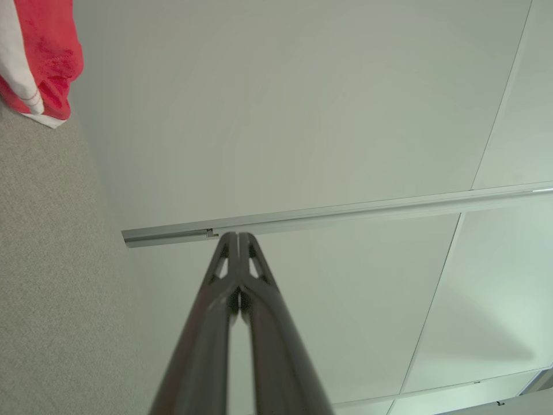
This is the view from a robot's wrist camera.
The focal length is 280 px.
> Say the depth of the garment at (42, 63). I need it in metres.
0.192 metres
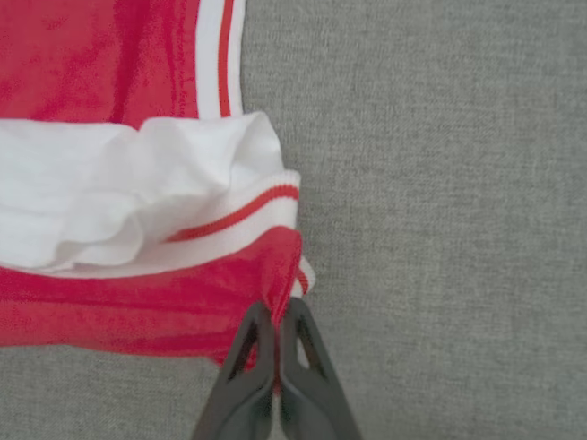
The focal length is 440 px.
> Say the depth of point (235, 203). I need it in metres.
0.134 metres
